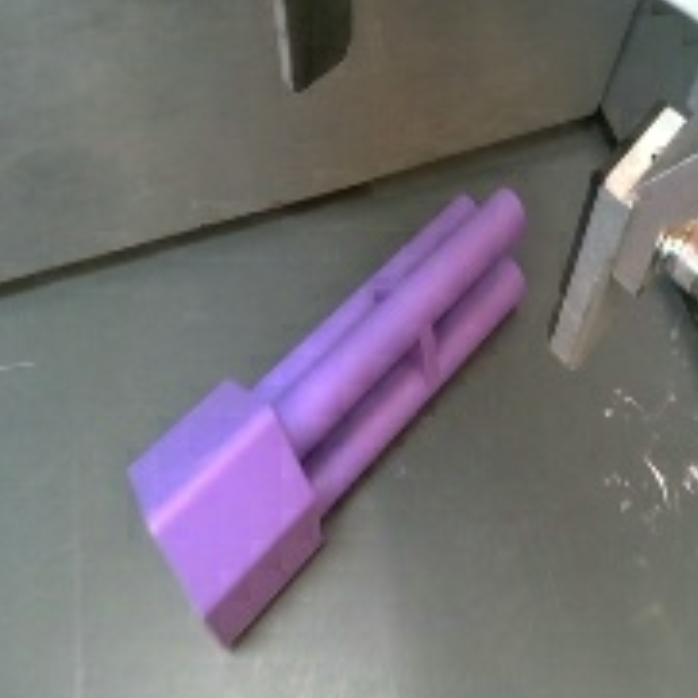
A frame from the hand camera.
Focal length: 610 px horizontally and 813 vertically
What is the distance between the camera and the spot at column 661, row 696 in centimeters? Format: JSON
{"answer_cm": 19.2}
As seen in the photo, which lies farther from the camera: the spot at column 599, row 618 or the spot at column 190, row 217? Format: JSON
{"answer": "spot at column 190, row 217"}
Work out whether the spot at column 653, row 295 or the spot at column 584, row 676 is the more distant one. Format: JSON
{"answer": "spot at column 653, row 295"}
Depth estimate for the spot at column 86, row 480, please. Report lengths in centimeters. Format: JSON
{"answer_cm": 23.4}
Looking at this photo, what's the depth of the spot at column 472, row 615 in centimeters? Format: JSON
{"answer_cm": 20.6}
